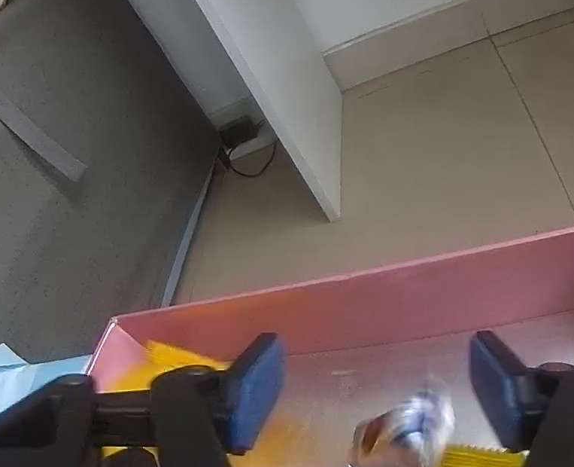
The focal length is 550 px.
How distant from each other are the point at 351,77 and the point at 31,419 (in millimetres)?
1105

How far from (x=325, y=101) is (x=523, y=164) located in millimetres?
402

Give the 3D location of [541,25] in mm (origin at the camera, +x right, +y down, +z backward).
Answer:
(488, -410, -961)

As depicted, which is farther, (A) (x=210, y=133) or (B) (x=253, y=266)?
(A) (x=210, y=133)

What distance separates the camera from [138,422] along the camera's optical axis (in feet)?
0.284

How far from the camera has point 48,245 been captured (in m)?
0.646

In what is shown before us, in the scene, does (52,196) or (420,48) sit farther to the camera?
(420,48)

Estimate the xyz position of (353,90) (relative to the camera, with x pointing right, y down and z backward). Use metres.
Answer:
(0.133, -0.296, -1.126)

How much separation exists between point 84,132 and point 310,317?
2.066 feet

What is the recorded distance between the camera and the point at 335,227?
84.6 centimetres

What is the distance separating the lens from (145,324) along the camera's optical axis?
0.275m

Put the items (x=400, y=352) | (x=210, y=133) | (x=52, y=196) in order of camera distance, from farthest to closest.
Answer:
1. (x=210, y=133)
2. (x=52, y=196)
3. (x=400, y=352)

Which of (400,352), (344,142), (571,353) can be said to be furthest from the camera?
(344,142)

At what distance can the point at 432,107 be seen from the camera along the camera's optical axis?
3.106ft

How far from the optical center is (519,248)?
0.180 meters

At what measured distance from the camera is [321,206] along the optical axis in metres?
0.842

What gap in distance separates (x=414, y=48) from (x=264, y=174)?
39.2 centimetres

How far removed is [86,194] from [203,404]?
70.4 centimetres

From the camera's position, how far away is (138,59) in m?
0.934

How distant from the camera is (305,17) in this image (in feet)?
3.447

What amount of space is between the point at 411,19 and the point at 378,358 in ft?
3.110

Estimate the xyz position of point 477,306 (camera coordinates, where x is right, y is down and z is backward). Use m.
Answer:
(0.073, 0.029, -0.206)

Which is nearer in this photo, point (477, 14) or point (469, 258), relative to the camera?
point (469, 258)
